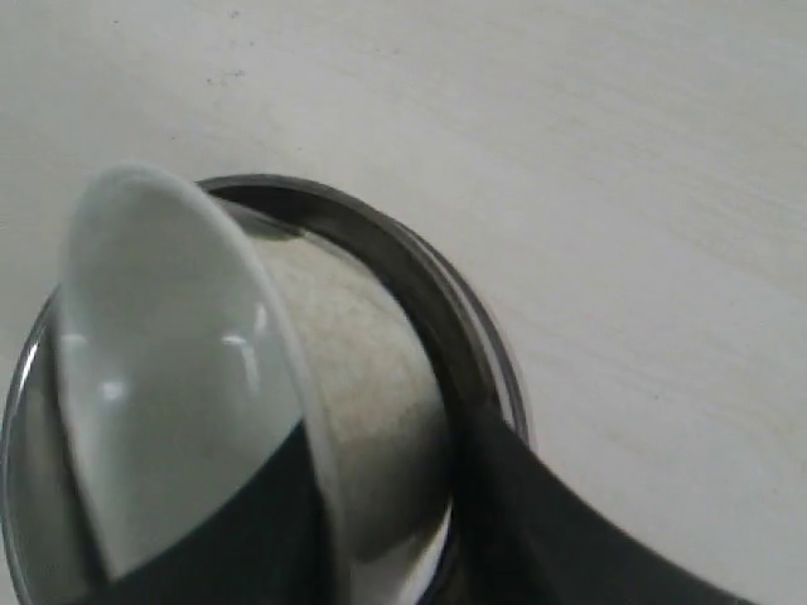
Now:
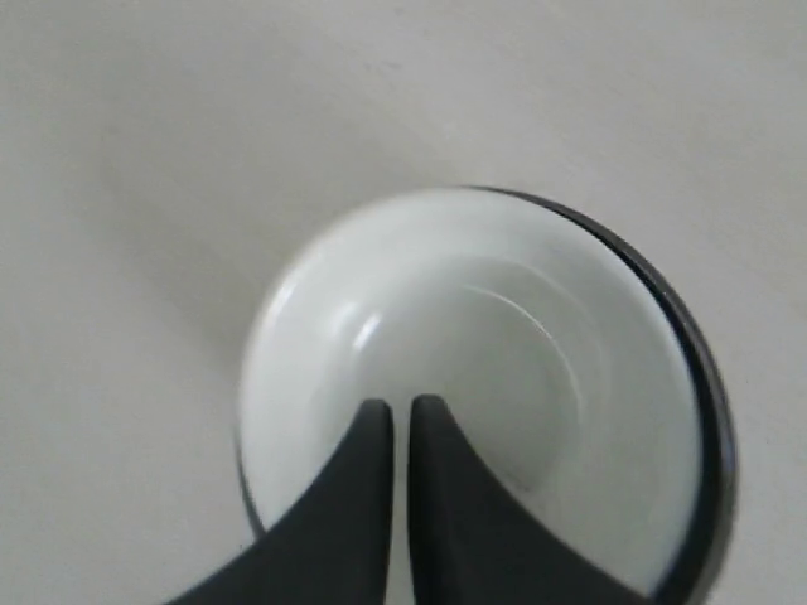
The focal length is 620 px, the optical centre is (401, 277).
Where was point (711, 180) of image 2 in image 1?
[558, 105]
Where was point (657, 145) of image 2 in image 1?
[492, 80]
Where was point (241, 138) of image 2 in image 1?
[71, 184]
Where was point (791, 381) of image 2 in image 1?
[687, 319]
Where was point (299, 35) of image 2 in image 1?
[108, 58]
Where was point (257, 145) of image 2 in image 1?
[87, 188]
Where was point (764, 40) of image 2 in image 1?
out of view
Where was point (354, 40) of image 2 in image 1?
[163, 48]
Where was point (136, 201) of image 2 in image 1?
out of view
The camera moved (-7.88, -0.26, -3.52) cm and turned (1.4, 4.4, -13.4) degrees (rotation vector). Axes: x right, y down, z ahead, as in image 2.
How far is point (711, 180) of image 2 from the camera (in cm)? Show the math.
Same point in image 1: (558, 105)
Lens distortion: small
With the camera's turn undone = (558, 105) rotated by (-1.4, -4.4, 13.4) degrees = (541, 159)
Shift in x = 541 - 711 = -170 px
Pixels from centre = 541 - 401 = 140 px
Depth = (focal length · move right - pixels from centre · move ahead) / shift = (620 · (-7.88) - 140 · (-3.52)) / (-170) = (-4885.6 - (-492.8)) / (-170) = -4392.8 / (-170) = 25.8 cm
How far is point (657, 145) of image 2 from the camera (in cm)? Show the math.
Same point in image 1: (492, 80)
Lens distortion: small
With the camera's turn undone = (492, 80) rotated by (-1.4, -4.4, 13.4) degrees = (484, 119)
Shift in x = 484 - 657 = -173 px
Pixels from centre = 484 - 401 = 83 px
Depth = (focal length · move right - pixels from centre · move ahead) / shift = (620 · (-7.88) - 83 · (-3.52)) / (-173) = (-4885.6 - (-292.16)) / (-173) = -4593.44 / (-173) = 26.6 cm
